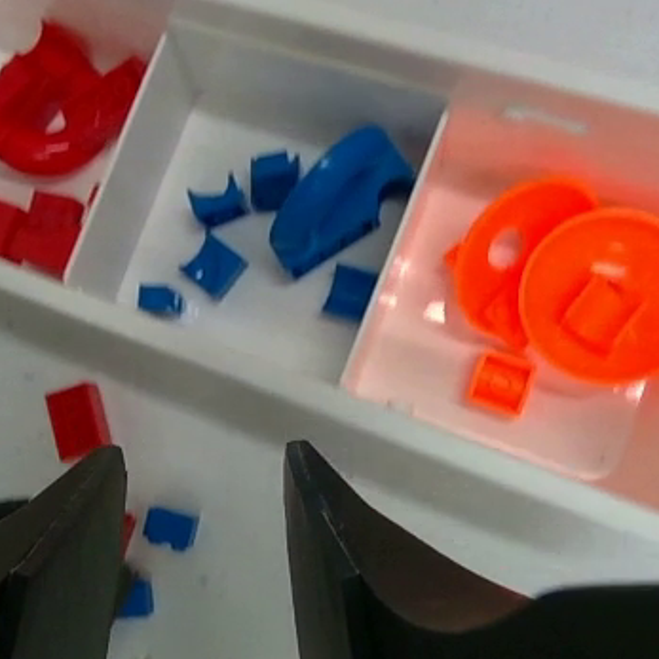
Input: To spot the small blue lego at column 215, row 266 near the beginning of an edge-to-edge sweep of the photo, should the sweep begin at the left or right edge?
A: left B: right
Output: A: left
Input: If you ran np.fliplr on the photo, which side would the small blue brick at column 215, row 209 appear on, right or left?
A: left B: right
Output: B: right
